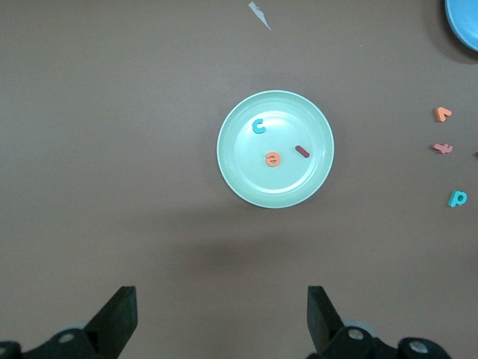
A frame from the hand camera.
Question: Give me the side offset to the green plate at (283, 184), measured from the fingertips.
[A] right 0.084 m
[B] left 0.084 m
Answer: [A] right 0.084 m

Question: What vertical jog, in the end effector's frame, puts the fingertips in line with the green plate at (283, 184)?
[A] up 0.029 m
[B] down 0.029 m
Answer: [A] up 0.029 m

Question: At what distance from the camera does the green plate at (283, 184) appear?
[A] 1.012 m
[B] 0.511 m
[C] 1.425 m
[D] 0.719 m
Answer: [B] 0.511 m

